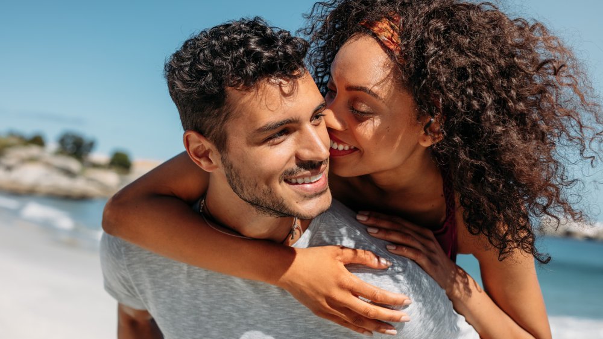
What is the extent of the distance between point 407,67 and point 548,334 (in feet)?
5.32

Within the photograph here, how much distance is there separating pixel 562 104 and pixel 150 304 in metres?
2.36

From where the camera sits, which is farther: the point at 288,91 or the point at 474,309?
the point at 474,309

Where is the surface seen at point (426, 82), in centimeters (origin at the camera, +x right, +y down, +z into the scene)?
(58, -40, 231)

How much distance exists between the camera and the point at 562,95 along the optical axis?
8.57ft

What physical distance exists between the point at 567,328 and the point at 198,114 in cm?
949

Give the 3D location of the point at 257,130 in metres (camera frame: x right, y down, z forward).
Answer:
(-0.18, -0.16, 2.03)

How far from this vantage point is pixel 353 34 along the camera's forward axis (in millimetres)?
2541

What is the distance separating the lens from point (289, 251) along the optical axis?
2232 millimetres

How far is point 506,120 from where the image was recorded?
7.76 feet

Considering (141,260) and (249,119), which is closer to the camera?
(249,119)

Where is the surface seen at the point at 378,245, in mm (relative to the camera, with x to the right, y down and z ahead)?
(359, 354, 2336)

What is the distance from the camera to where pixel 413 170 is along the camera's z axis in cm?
277

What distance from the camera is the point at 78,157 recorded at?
36062mm

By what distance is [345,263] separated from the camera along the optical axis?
7.24 feet

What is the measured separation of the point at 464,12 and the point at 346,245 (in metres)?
1.27

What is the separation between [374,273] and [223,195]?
79 cm

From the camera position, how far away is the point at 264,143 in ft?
6.72

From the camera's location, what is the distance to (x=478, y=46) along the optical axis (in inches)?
92.8

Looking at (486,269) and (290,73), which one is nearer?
(290,73)

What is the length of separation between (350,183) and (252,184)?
3.14 feet
